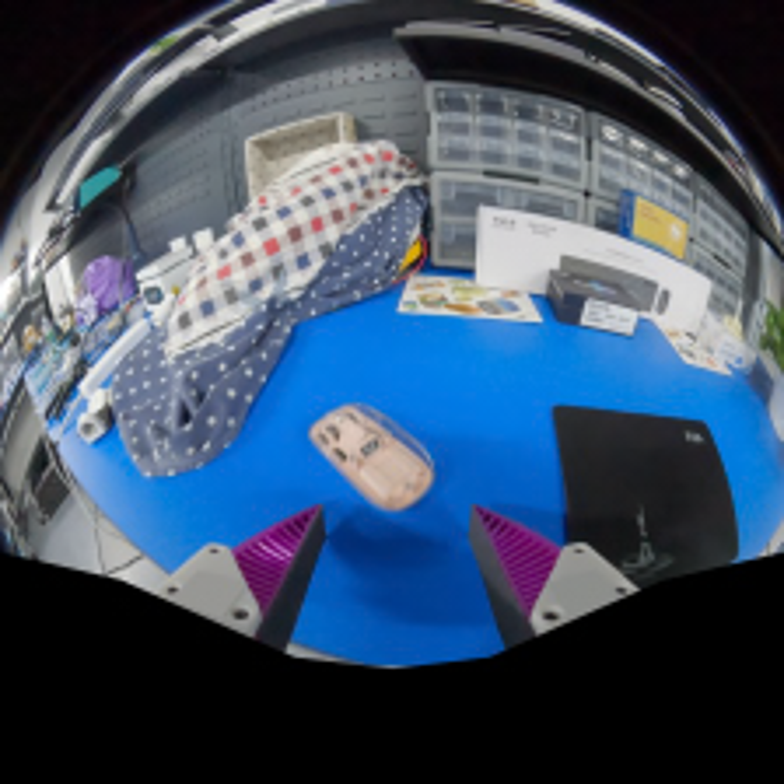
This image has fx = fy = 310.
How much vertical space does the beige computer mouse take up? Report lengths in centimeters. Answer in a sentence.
As it sits, the beige computer mouse is 2.2cm tall.
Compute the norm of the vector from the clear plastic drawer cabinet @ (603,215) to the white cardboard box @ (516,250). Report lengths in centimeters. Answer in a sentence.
The clear plastic drawer cabinet @ (603,215) and the white cardboard box @ (516,250) sit about 21.3cm from each other.
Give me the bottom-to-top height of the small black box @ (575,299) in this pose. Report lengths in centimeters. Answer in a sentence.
As it sits, the small black box @ (575,299) is 5.4cm tall.
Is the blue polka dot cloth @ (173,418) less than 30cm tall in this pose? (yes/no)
Yes.
